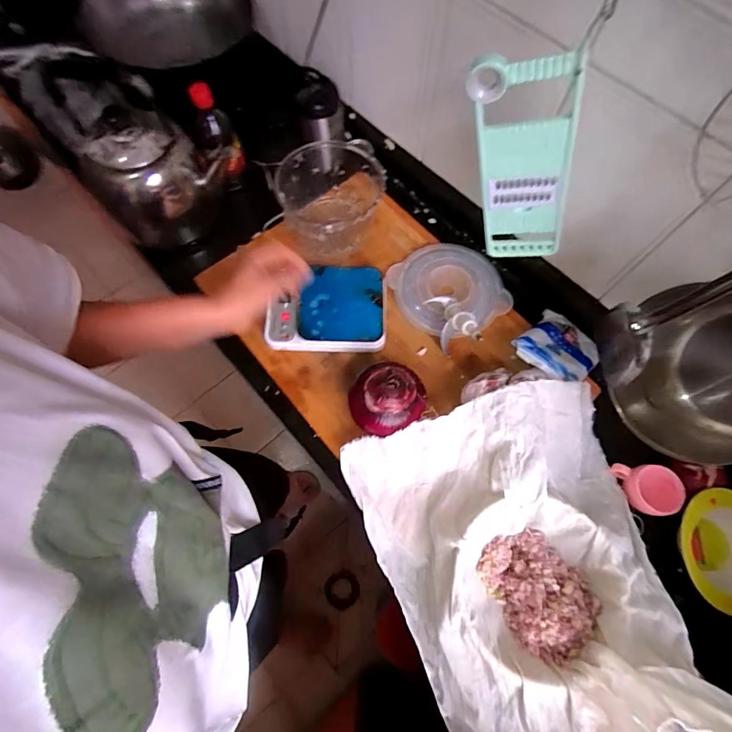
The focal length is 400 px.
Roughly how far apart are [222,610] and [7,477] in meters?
0.177

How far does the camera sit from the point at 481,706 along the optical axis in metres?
0.461

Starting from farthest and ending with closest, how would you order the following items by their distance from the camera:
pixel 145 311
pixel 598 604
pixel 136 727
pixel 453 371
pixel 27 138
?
pixel 27 138, pixel 453 371, pixel 598 604, pixel 145 311, pixel 136 727

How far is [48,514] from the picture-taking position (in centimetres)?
19.8

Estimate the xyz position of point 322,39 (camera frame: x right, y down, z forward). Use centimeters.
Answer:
(-9.8, -74.3, 91.0)

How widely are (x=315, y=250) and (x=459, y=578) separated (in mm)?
551

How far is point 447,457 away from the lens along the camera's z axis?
0.569 meters

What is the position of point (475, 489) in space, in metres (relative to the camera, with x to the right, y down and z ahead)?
(0.152, 0.171, 0.553)

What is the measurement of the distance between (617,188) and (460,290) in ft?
0.847

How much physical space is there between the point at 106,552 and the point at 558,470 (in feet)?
1.733

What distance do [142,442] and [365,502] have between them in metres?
0.350

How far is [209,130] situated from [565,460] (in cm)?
80.5

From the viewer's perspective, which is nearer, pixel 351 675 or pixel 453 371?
pixel 453 371

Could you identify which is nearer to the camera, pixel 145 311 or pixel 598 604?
pixel 145 311

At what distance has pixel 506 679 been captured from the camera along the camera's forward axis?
1.469 ft

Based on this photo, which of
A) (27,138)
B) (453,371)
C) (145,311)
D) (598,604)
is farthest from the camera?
(27,138)

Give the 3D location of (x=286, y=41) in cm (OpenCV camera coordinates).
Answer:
(-22.6, -92.3, 114.0)

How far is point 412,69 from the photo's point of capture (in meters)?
0.931

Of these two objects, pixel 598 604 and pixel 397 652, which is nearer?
pixel 598 604

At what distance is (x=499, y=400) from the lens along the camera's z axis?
21.60 inches

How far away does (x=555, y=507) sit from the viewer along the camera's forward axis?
522mm

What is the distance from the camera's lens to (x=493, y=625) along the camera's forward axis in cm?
49.9

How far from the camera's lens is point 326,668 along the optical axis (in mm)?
1250
